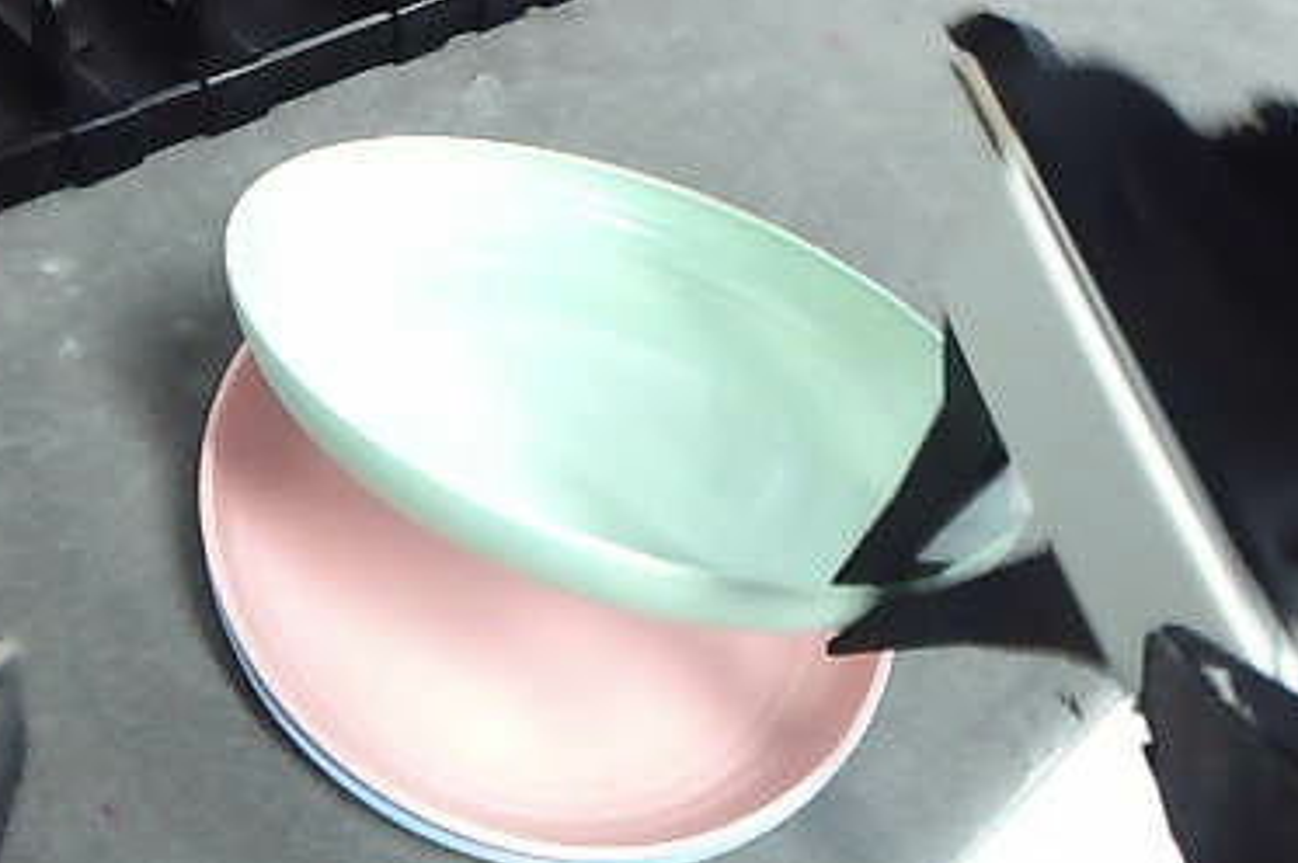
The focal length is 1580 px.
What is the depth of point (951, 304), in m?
0.245
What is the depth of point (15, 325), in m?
0.471
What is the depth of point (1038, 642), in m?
0.282
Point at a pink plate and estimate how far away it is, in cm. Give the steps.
Pixel: (548, 722)
Opposite edges: (202, 524), (800, 807)
Size in pixels = sqrt((800 - 202)^2 + (807 - 524)^2) = 662 px
True size: about 17.1 cm
Distance from the camera = focal length * true size / size in pixels = 1580 * 17.1 / 662 = 40.8 cm
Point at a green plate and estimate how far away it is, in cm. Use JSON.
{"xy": [586, 370], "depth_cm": 41.7}
